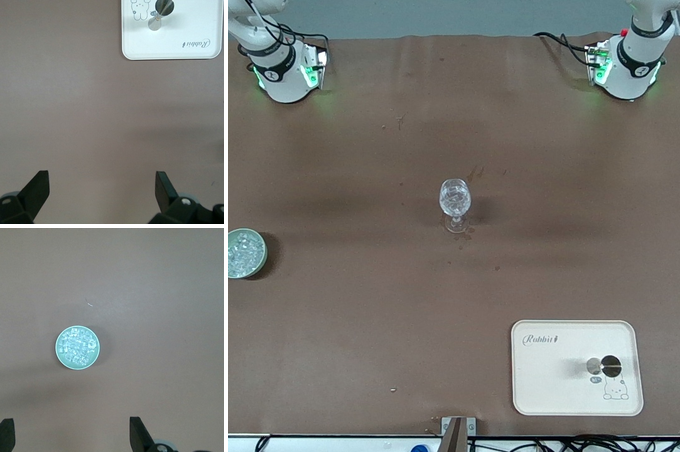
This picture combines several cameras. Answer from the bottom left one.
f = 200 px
Question: What is the distance between the camera and the ice near (77, 345)?
(1) 605 mm (2) 2869 mm (3) 1318 mm (4) 6247 mm
Answer: 1

Question: In the gripper's frame of reference, is the ice near (77, 345) up or down from the jaws' axis, and how much?
(1) up: 21 mm (2) down: 21 mm
Answer: 1

